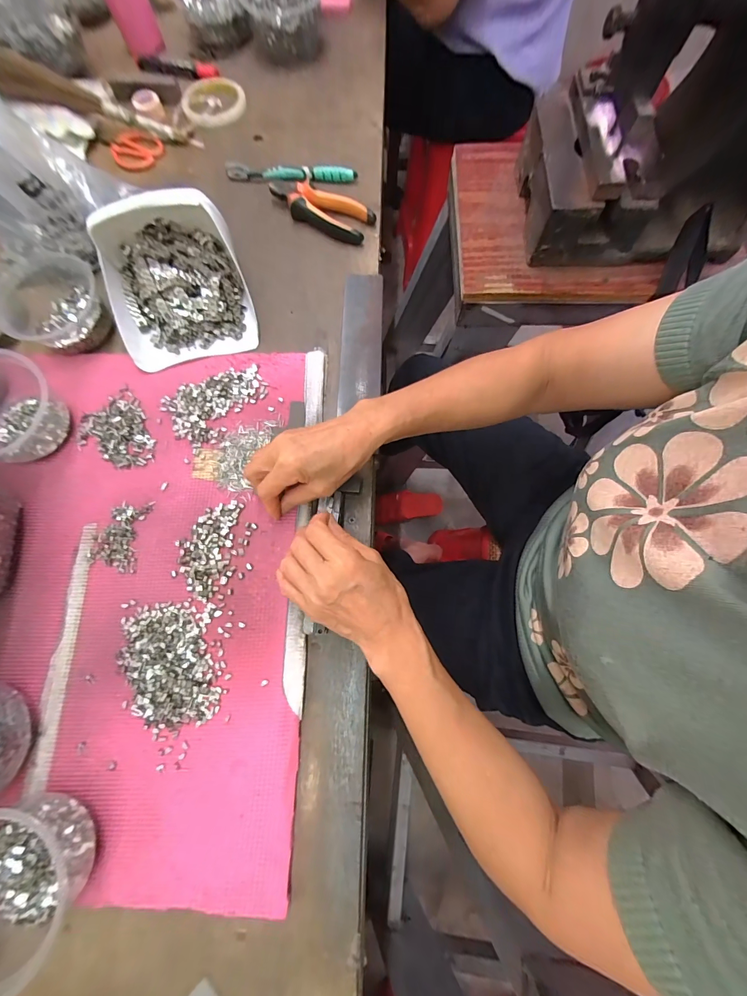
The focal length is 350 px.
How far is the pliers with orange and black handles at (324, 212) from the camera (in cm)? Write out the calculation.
Endpoints: (269, 183), (372, 226)
True size ≈ 15.2 cm
Apparent size = √((372 − 269)² + (226 − 183)²) = 112 px
Distance = focal length × true size ÷ apparent size = 350 × 15.2 ÷ 112 = 47.5 cm
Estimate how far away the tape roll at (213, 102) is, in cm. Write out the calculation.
Endpoints: (180, 102), (246, 102)
True size ≈ 10.3 cm
Apparent size = 246 − 180 = 66 px
Distance = focal length × true size ÷ apparent size = 350 × 10.3 ÷ 66 = 54.6 cm
